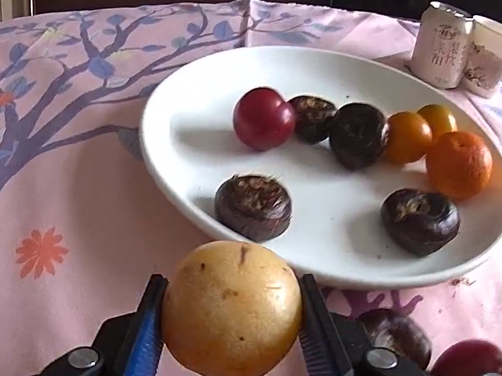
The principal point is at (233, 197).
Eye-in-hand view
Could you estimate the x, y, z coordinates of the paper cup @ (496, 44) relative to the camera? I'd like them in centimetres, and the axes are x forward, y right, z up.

[33.2, 29.3, 16.1]

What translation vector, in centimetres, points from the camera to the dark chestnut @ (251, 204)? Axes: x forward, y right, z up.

[18.8, 1.0, -0.6]

